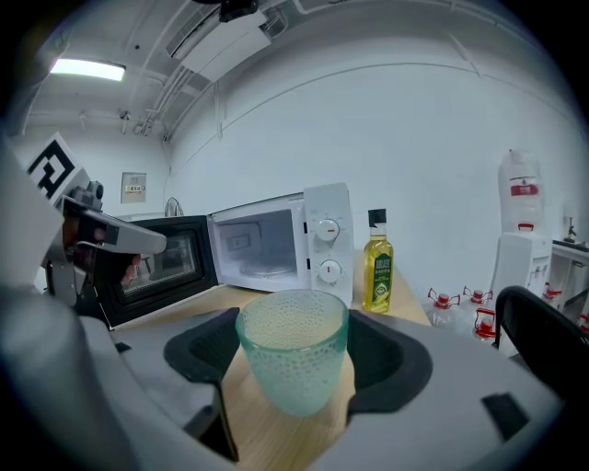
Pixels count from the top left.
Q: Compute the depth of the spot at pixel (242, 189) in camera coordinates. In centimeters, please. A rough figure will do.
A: 116 cm.
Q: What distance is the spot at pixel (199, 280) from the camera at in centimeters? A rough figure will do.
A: 37 cm.
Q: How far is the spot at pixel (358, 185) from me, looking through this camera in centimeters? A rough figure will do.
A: 77 cm.
